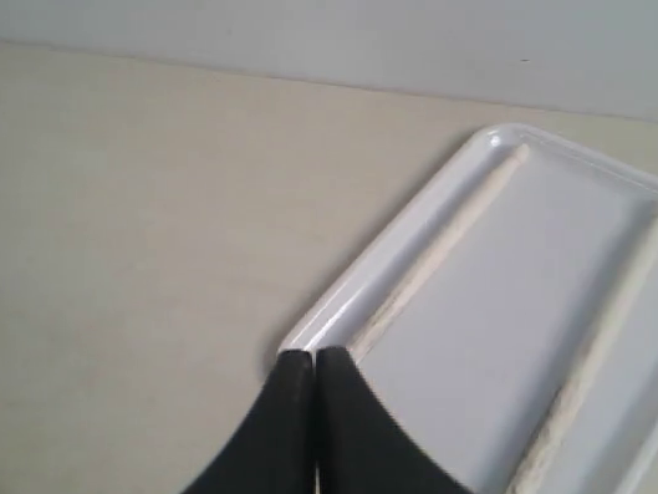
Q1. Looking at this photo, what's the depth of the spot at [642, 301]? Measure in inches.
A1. around 14.8 inches

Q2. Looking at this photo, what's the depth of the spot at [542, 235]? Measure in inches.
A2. around 16.2 inches

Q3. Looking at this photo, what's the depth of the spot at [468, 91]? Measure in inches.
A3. around 19.2 inches

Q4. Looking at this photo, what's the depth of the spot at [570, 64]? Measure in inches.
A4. around 17.0 inches

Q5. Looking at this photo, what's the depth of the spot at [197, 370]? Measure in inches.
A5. around 15.7 inches

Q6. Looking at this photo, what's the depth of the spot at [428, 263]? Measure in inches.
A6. around 16.2 inches

